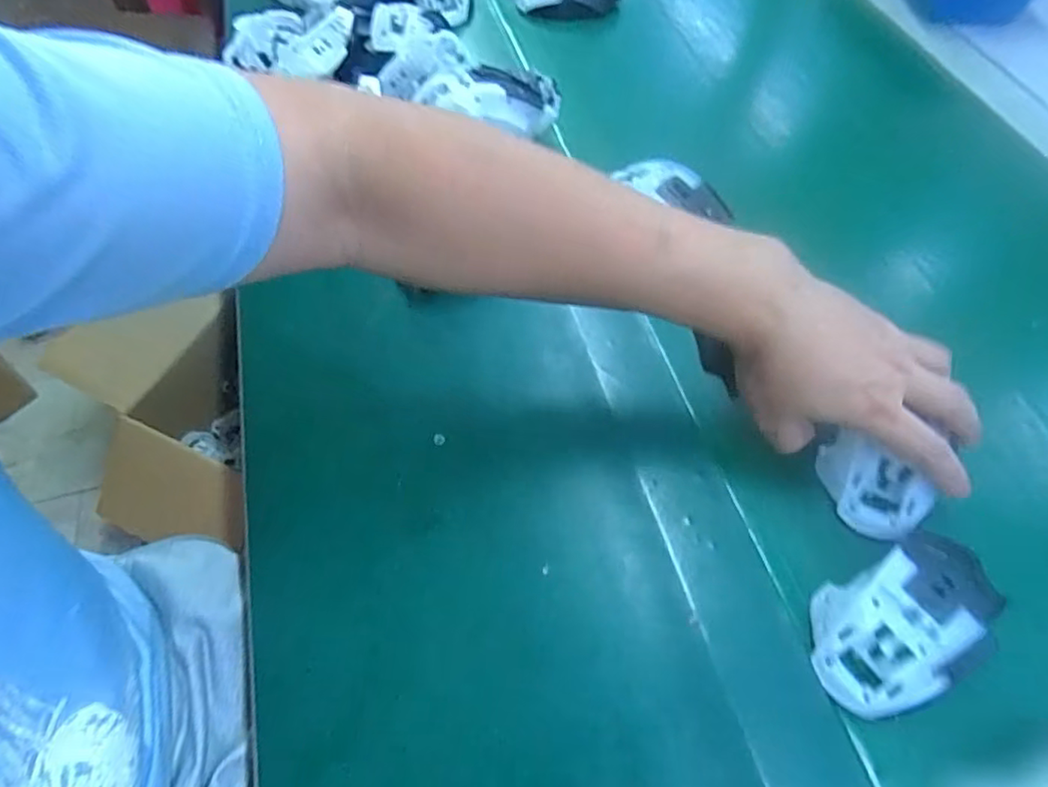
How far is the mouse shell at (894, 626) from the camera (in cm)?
32.7
